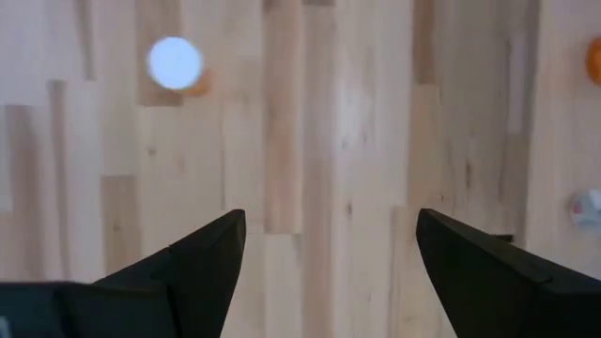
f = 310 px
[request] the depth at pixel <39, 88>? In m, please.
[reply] roughly 0.307 m
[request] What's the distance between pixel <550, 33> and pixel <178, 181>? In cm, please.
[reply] roughly 35.9 cm
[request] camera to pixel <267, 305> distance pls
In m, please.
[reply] roughly 0.370 m
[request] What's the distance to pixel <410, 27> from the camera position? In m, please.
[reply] roughly 0.354 m
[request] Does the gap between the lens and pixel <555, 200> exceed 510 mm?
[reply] no
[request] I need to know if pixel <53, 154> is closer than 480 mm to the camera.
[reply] yes
